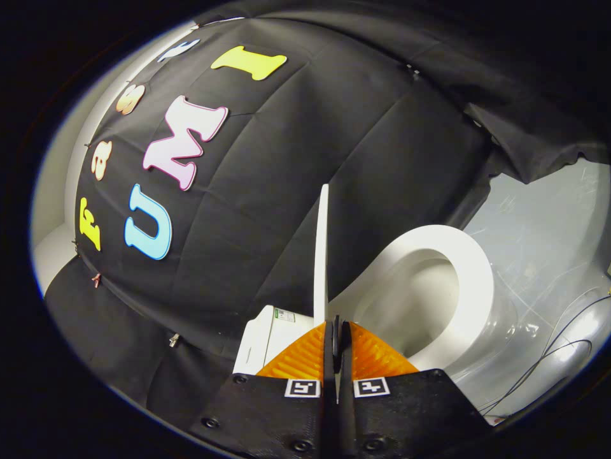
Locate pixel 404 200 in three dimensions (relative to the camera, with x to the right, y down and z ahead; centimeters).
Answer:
(34.5, -12.2, 67.2)

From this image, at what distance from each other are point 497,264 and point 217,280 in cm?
103.6

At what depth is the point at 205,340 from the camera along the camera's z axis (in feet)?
3.029

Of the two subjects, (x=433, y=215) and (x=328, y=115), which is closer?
(x=328, y=115)

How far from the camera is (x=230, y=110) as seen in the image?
0.565 m

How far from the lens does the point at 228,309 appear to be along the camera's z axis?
2.787ft

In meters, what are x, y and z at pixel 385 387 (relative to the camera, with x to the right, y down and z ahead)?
(0.028, 0.072, 0.055)

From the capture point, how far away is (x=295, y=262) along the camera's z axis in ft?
2.493

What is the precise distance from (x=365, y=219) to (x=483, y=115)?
67.0 centimetres

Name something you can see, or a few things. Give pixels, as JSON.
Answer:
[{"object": "seat", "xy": [473, 287]}, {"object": "white tank", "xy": [265, 341]}, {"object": "lid", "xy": [323, 255]}]

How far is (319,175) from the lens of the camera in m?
0.650

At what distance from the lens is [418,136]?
0.585 meters

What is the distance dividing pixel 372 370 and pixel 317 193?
0.635 m

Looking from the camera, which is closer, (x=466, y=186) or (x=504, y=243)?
(x=504, y=243)

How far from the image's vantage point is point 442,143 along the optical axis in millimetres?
587

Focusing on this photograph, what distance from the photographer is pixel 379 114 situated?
0.563 metres

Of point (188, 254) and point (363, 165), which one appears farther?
point (188, 254)

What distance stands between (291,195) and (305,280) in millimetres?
371
